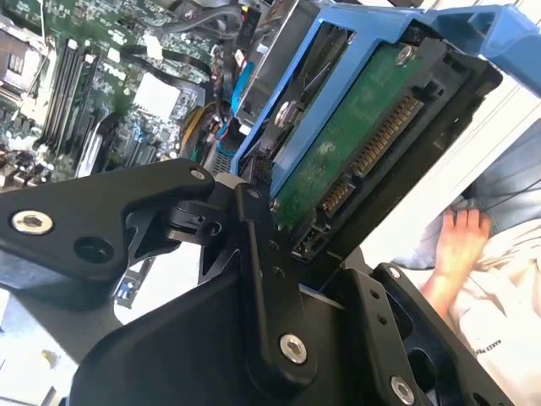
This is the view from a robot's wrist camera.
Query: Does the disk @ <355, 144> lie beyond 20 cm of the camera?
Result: No.
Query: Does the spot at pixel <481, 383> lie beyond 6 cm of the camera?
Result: Yes.
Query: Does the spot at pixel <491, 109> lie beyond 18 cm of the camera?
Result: Yes.
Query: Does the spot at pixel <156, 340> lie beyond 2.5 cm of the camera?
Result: Yes.
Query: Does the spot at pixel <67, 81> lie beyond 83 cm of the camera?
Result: No.
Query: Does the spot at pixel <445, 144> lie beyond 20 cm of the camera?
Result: No.
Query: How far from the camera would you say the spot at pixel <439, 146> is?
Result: 8.8 cm.
